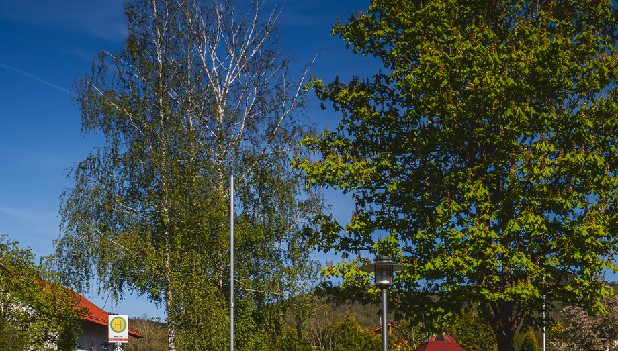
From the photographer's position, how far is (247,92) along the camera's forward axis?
32252 millimetres

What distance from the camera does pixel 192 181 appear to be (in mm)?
28997

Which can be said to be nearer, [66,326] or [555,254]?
[555,254]

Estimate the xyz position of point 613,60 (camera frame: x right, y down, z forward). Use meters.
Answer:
(5.39, -2.05, 15.37)

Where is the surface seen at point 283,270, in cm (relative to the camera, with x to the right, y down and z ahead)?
(-98, 359, 2990)

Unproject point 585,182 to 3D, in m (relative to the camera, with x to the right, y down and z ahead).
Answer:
(4.94, 0.16, 15.33)

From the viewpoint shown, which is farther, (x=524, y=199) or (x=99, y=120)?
(x=99, y=120)

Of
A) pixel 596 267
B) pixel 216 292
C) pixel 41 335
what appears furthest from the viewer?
pixel 41 335

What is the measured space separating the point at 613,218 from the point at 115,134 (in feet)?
67.1

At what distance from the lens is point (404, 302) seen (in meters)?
16.6

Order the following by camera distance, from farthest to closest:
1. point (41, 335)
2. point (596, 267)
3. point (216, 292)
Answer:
point (41, 335)
point (216, 292)
point (596, 267)

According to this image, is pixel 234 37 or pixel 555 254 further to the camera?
pixel 234 37

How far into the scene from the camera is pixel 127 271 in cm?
2855

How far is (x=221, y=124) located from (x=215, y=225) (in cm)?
450

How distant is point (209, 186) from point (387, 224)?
44.5 feet

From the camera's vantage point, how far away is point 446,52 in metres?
16.7

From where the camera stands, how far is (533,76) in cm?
1540

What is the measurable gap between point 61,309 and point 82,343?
71.9 feet

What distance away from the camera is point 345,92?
16.8 metres

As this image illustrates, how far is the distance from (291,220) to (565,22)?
51.4ft

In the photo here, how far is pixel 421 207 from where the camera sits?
16.6 m

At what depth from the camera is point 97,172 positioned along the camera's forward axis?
30.1 meters

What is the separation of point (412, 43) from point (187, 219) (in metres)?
14.5
